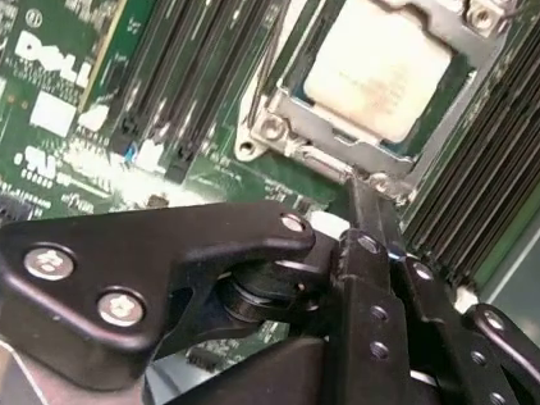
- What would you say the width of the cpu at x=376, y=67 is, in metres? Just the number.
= 0.043
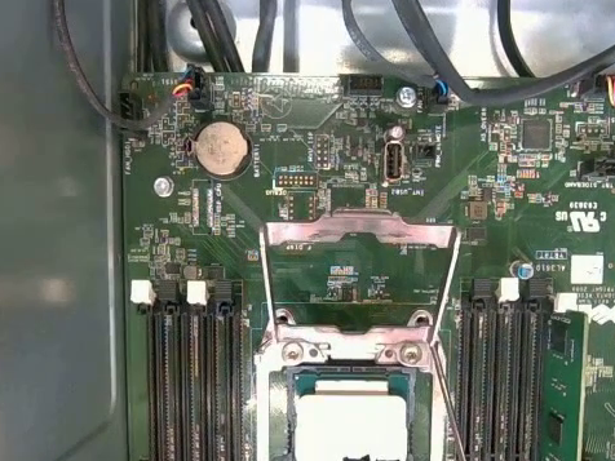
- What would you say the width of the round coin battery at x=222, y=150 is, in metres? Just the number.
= 0.020
